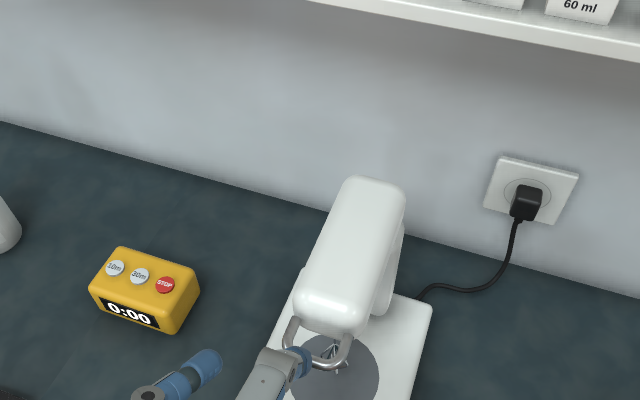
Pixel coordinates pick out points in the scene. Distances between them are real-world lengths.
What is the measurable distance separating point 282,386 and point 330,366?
11.8 centimetres

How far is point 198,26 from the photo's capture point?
2.011 ft

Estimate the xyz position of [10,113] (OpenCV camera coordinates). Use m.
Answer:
(-0.503, -0.141, 0.885)

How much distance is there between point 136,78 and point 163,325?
1.054 feet

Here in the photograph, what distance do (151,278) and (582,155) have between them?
49.6cm

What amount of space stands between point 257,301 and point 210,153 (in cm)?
22.8

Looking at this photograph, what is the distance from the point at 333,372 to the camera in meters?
0.597

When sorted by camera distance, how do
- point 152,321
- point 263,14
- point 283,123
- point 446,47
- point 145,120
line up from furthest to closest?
1. point 145,120
2. point 283,123
3. point 152,321
4. point 263,14
5. point 446,47

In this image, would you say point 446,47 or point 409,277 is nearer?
point 446,47

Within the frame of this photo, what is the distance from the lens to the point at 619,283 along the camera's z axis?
67.8cm

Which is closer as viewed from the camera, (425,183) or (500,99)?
(500,99)

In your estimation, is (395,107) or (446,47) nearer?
(446,47)

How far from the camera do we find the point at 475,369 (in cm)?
62.5

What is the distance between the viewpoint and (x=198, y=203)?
789 millimetres

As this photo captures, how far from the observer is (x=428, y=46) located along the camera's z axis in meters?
0.530

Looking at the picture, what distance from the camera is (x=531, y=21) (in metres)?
0.369

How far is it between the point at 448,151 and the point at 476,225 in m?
0.126

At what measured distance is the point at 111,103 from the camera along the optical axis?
772mm

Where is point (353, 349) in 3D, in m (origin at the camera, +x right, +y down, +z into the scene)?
(0.038, 0.169, 0.615)

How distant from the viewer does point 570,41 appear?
0.364 m

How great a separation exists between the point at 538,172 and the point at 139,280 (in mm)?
465

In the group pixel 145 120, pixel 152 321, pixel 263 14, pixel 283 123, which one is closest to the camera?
pixel 263 14

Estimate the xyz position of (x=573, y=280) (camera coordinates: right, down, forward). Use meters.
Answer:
(0.328, 0.104, 0.704)
